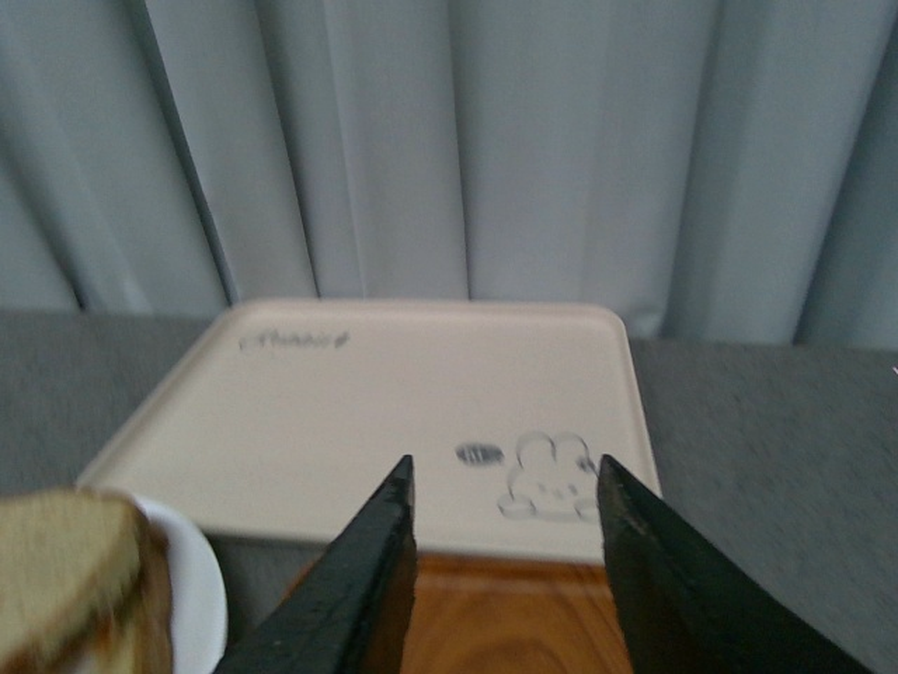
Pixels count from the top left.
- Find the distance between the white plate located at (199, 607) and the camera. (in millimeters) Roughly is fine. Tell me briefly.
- Approximately 267 millimeters.
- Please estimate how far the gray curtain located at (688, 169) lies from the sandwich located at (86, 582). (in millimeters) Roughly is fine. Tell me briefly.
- Roughly 454 millimeters.
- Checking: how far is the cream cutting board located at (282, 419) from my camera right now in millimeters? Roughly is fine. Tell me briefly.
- About 430 millimeters.
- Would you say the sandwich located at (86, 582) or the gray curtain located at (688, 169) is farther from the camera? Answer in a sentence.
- The gray curtain sits farther back.
